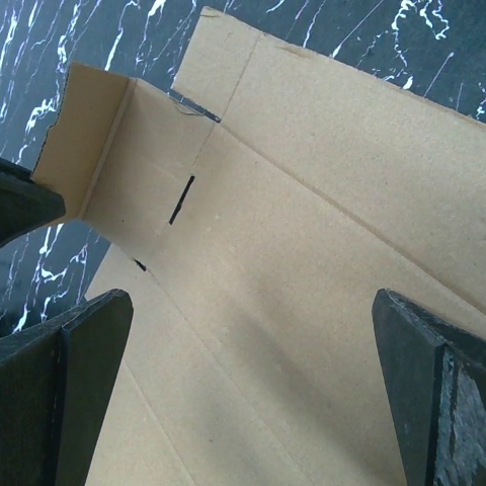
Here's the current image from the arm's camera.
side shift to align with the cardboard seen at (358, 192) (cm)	right by 4
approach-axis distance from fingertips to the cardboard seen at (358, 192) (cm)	4
